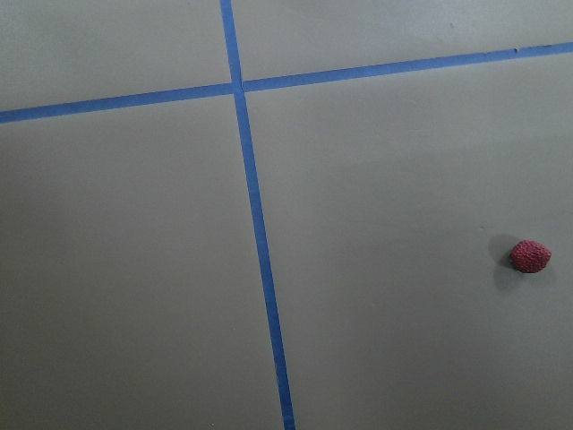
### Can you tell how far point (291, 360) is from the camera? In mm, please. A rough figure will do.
approx. 380 millimetres

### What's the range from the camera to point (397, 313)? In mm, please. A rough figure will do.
approx. 388 millimetres

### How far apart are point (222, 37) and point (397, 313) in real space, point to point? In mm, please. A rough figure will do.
approx. 300 millimetres

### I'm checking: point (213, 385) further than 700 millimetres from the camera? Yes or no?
no

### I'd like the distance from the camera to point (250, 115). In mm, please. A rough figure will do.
approx. 378 millimetres

